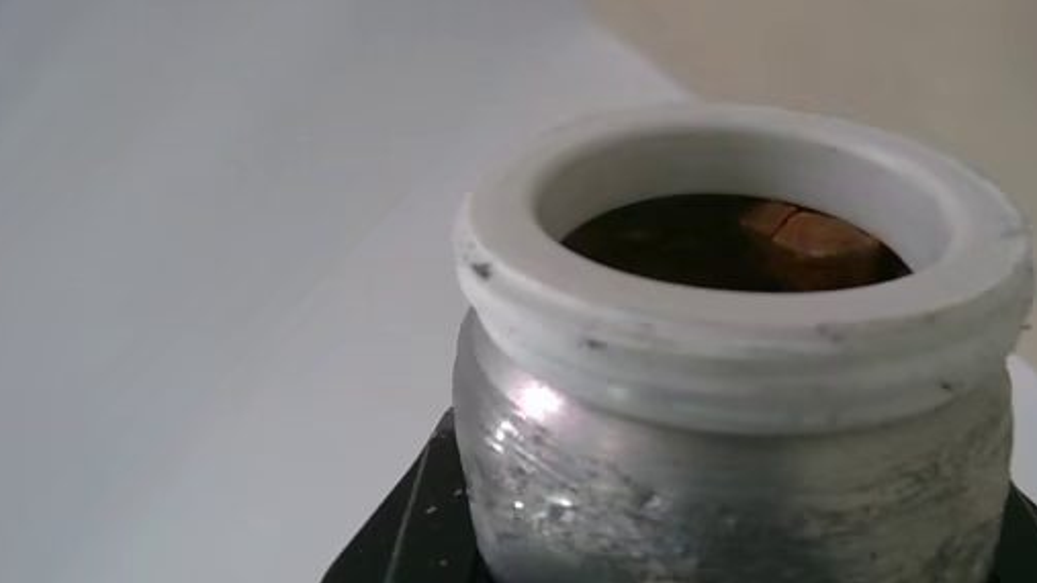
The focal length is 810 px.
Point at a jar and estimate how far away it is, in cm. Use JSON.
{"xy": [786, 453], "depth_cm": 5.4}
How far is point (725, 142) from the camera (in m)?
0.067
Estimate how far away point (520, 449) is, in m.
0.058
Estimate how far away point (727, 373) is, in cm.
5.1
